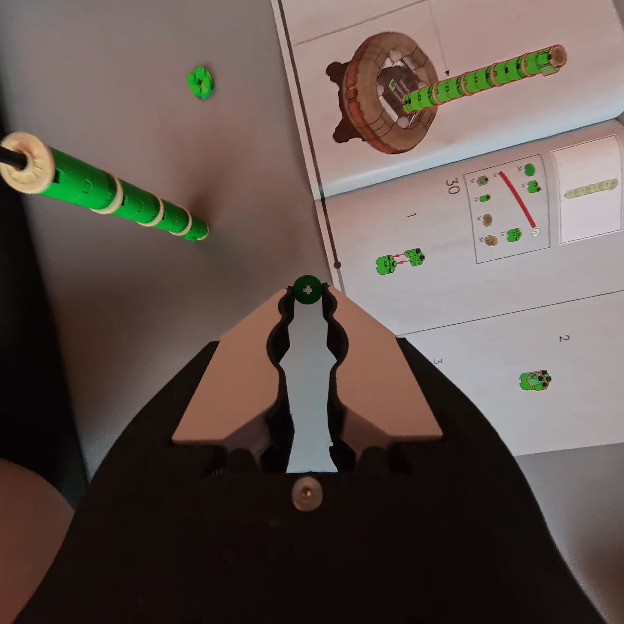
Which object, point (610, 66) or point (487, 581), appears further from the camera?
point (610, 66)

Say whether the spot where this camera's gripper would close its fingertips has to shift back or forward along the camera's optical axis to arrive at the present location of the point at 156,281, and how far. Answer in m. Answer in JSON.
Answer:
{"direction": "forward", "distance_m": 0.037}

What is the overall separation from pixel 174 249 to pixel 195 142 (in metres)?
0.073

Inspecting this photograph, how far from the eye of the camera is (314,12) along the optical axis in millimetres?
160

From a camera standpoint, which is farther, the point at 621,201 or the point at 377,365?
the point at 621,201

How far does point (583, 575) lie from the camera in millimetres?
178

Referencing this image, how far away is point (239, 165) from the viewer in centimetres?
17.6

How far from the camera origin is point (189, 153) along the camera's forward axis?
0.178 m

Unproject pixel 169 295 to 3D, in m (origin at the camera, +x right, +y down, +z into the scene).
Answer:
(-0.104, -0.012, 0.190)

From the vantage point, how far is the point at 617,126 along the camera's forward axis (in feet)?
0.483

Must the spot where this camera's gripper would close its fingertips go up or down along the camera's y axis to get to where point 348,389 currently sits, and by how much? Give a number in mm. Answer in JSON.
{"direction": "down", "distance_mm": 36}

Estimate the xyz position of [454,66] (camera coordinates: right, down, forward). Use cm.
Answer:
(8.2, -14.1, 15.0)

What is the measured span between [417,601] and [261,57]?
0.247m

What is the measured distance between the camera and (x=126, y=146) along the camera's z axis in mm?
183

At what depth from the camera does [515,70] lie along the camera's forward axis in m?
0.146

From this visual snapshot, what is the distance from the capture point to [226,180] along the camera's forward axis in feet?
0.583

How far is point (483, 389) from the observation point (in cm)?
17.2

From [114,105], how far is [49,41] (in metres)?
0.063

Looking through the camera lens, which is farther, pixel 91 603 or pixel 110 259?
pixel 110 259

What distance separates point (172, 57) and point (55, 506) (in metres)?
0.319

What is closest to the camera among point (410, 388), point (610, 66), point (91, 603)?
point (91, 603)

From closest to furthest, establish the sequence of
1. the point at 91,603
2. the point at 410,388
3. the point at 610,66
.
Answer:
1. the point at 91,603
2. the point at 410,388
3. the point at 610,66

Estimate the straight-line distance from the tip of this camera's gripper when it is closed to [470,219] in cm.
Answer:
10.8

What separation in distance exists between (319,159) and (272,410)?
152mm

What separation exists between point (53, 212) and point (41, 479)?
0.641ft

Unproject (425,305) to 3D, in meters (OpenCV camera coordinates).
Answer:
(0.074, -0.004, 0.171)

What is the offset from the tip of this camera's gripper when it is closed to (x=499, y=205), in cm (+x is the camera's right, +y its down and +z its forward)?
(11.4, -5.1, 0.4)
